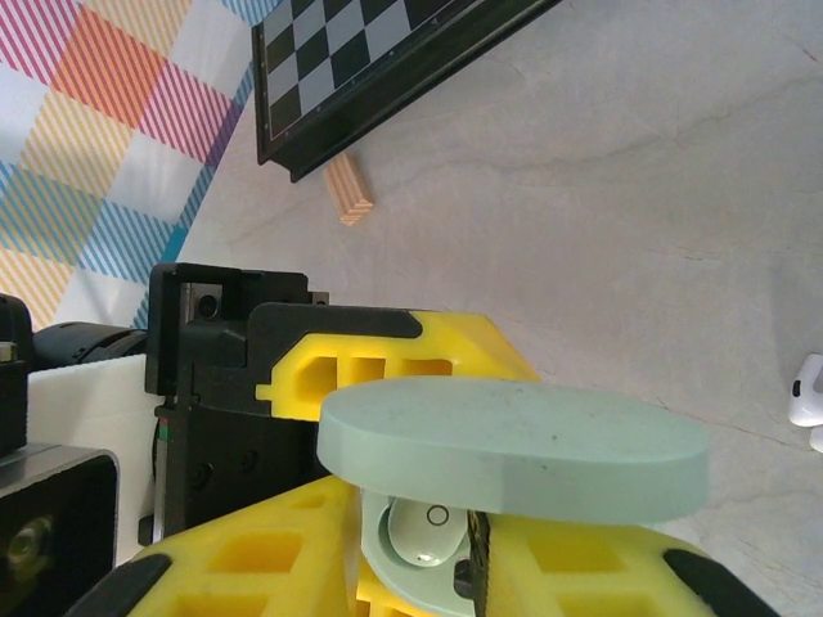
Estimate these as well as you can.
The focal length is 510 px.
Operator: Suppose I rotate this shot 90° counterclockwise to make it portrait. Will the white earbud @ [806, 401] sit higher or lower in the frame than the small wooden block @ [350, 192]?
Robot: higher
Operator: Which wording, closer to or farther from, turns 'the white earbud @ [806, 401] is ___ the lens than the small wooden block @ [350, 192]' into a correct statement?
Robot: closer to
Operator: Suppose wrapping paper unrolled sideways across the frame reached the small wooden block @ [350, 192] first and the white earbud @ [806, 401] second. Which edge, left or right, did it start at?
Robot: left
